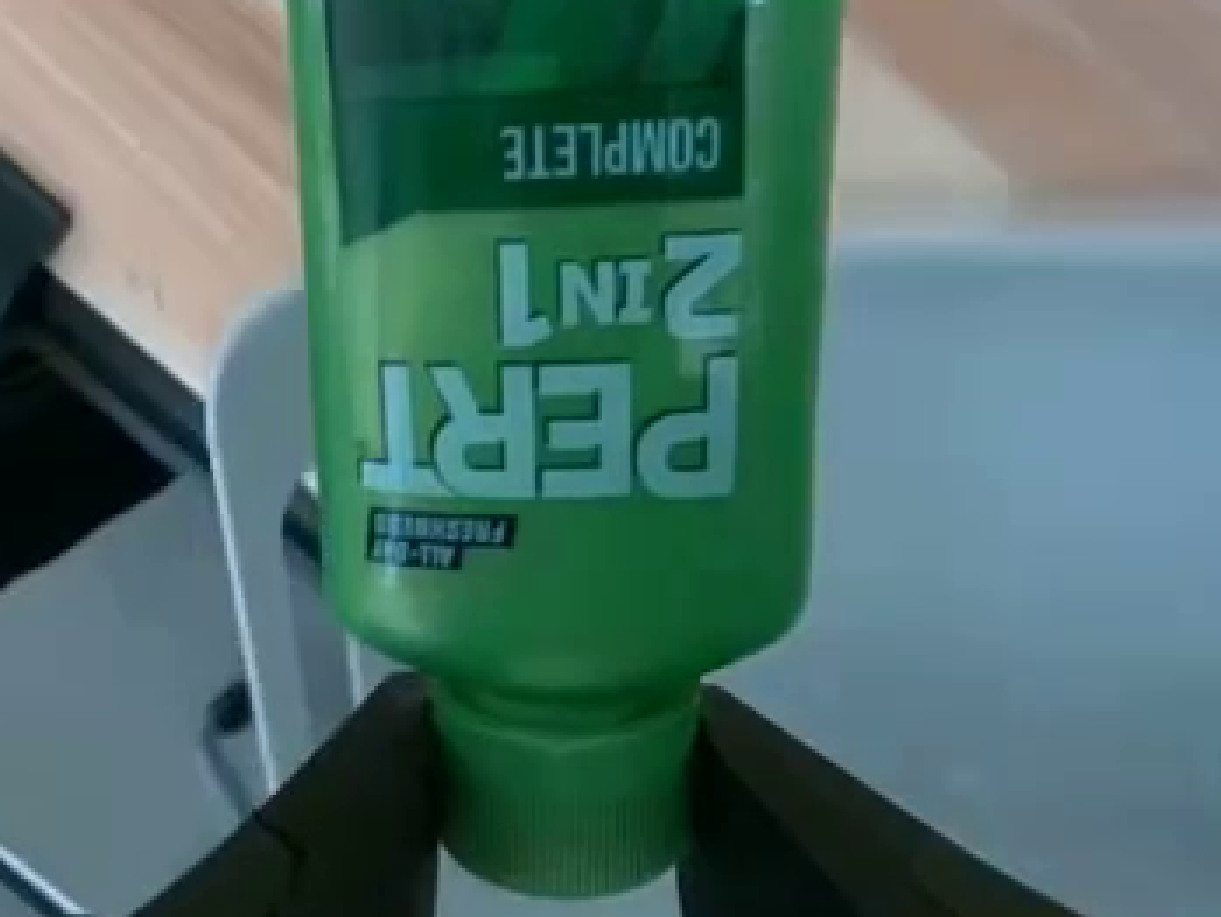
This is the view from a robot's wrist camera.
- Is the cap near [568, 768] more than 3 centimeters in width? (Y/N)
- N
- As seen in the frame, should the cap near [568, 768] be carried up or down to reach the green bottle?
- up
